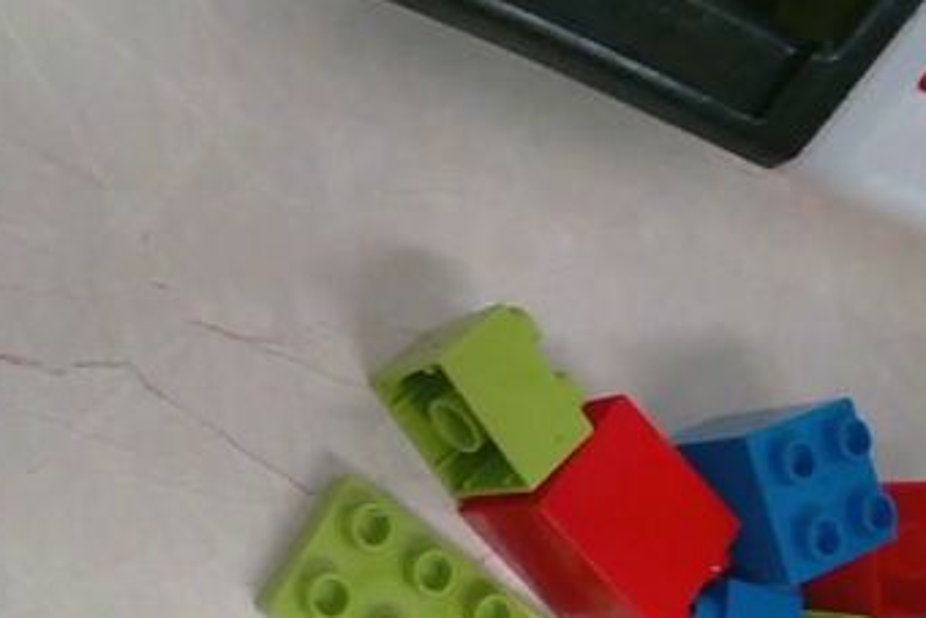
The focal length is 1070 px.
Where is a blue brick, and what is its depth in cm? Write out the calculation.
Pixel: (796, 477)
Opposite edges: (734, 511), (871, 450)
Span in pixels = √((871 - 734)² + (511 - 450)²) = 150 px
Actual span ≈ 3.1 cm
Distance from the camera = focal length × actual span / span in pixels = 1070 × 3.1 / 150 = 22.1 cm
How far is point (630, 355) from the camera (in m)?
0.254
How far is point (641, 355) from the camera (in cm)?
25.5
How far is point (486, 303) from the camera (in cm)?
24.1
